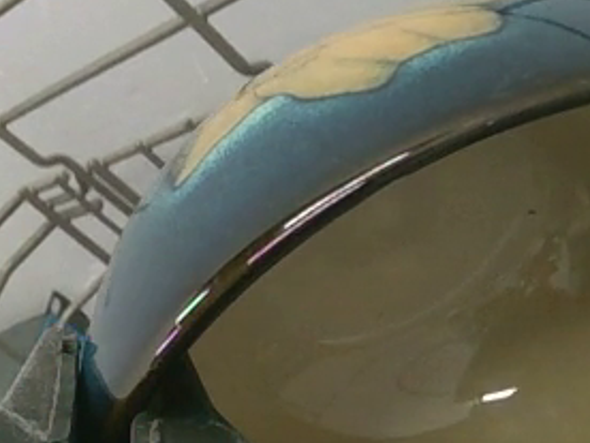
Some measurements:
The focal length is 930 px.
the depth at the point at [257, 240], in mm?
104 millimeters.
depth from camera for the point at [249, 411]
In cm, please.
16.6 centimeters.
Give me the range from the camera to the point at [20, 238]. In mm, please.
545 millimeters.
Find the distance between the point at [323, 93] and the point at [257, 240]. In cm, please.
2.5 centimeters.
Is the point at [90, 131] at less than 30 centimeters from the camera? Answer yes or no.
No.
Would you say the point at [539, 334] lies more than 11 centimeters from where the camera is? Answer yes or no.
Yes.
